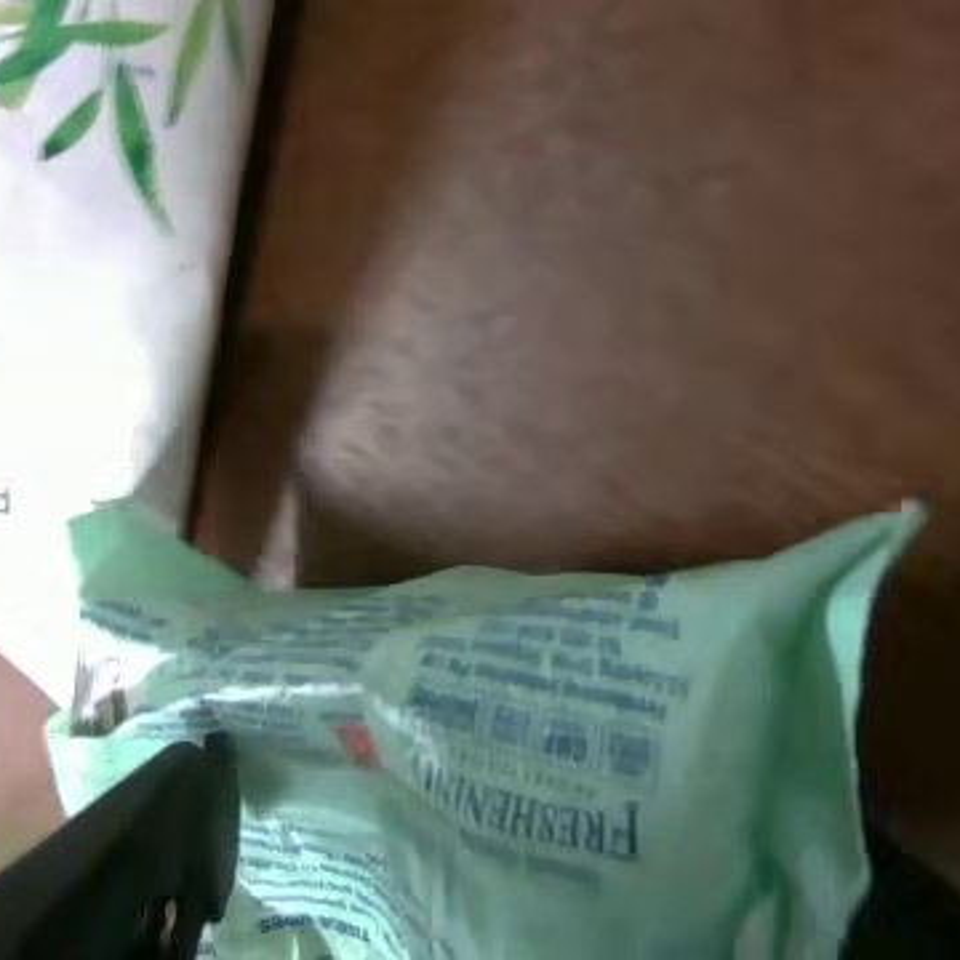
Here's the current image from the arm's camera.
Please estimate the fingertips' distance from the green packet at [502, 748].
Roughly 18 mm.
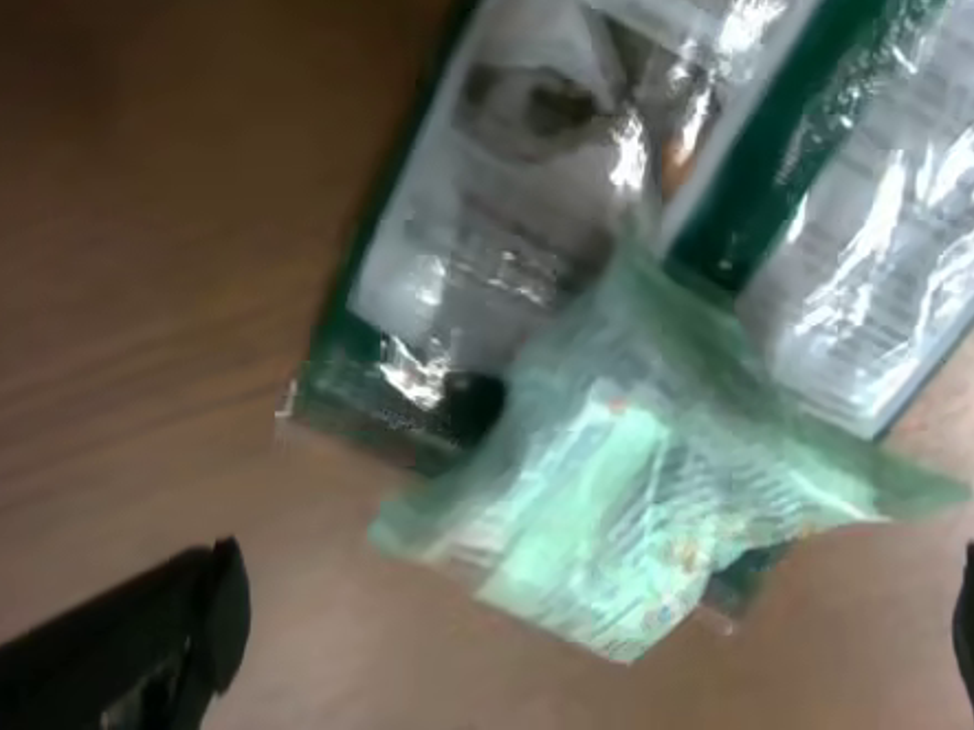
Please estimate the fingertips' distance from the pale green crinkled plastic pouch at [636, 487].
Roughly 51 mm.
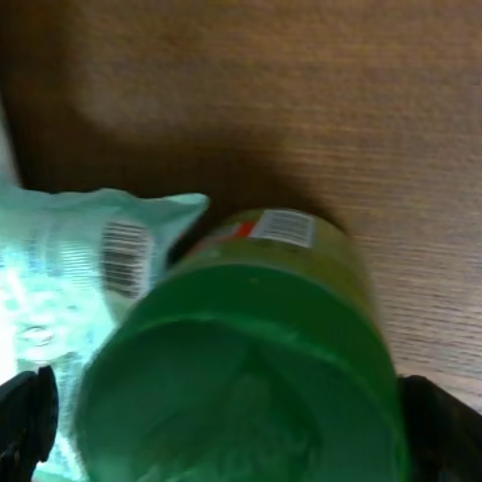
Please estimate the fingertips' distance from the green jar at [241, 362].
Roughly 26 mm.
